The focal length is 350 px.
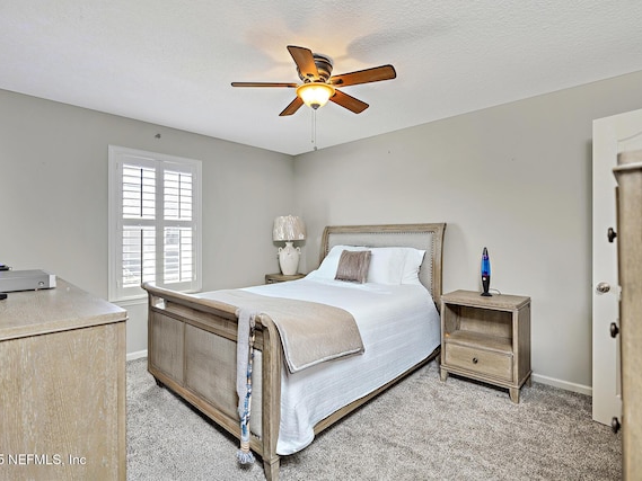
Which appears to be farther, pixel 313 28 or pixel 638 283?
pixel 313 28

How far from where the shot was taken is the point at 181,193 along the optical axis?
3.95 meters

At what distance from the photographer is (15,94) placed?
2924 mm

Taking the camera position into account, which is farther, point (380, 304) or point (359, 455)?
point (380, 304)

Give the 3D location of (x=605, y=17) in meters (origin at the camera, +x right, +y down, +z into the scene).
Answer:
(1.57, -1.23, 1.90)

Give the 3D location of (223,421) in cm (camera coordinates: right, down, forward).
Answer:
(-58, 108, 207)

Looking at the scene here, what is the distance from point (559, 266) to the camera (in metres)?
2.89

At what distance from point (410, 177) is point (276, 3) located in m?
2.43

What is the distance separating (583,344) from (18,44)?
4.56m

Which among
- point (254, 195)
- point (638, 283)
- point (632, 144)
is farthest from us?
point (254, 195)

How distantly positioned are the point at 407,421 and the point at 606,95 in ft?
9.42

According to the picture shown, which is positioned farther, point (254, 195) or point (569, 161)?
point (254, 195)

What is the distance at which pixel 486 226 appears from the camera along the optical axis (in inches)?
130

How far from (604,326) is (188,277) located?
3861 mm

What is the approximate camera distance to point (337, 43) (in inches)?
85.6

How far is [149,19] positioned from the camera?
1.95m

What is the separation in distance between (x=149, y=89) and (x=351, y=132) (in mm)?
2108

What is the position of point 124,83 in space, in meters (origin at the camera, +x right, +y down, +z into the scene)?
(-1.55, -1.24, 2.76)

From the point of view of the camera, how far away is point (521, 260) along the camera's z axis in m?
3.08

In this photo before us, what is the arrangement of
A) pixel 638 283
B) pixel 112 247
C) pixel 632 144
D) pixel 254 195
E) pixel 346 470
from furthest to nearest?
1. pixel 254 195
2. pixel 112 247
3. pixel 632 144
4. pixel 346 470
5. pixel 638 283

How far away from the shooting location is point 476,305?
110 inches

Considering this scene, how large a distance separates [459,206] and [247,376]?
264 cm

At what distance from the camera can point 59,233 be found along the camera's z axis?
316cm
